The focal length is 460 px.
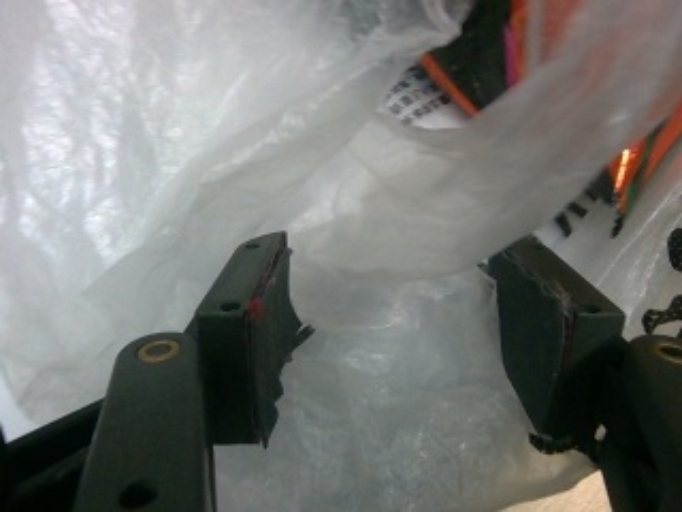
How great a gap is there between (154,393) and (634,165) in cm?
15.2

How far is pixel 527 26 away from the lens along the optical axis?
0.148 meters

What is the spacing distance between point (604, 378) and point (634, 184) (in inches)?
3.69

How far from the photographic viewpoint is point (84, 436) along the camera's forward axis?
0.070m

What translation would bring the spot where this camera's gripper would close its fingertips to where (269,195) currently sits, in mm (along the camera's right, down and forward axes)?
(-33, -27, 35)

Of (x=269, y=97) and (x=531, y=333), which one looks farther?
(x=269, y=97)

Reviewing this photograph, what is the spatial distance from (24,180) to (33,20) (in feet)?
0.200

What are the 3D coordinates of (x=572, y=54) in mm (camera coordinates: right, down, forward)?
(75, -65, 147)

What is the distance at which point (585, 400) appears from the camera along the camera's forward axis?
0.077 metres

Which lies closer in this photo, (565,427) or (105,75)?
(565,427)

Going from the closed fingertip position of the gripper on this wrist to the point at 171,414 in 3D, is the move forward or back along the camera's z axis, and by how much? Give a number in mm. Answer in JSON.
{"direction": "back", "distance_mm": 55}

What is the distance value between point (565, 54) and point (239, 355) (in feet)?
0.460

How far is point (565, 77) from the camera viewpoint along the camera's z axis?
0.146 meters

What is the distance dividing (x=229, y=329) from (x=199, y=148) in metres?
0.096

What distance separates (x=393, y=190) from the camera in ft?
0.465

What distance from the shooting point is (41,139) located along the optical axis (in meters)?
0.151

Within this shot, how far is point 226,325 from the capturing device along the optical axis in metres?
0.075

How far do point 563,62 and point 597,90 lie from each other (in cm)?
1.4

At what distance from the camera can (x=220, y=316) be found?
75 millimetres

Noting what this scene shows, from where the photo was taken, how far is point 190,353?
0.235ft

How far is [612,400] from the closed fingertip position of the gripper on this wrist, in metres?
0.054

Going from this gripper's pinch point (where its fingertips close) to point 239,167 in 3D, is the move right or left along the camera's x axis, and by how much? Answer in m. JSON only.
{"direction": "left", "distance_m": 0.042}

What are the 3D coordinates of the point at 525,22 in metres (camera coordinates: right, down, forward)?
(0.060, -0.076, 0.148)

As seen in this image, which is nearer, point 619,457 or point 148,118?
point 619,457

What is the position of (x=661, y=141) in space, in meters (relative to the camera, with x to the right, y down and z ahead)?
(0.102, -0.036, 0.145)
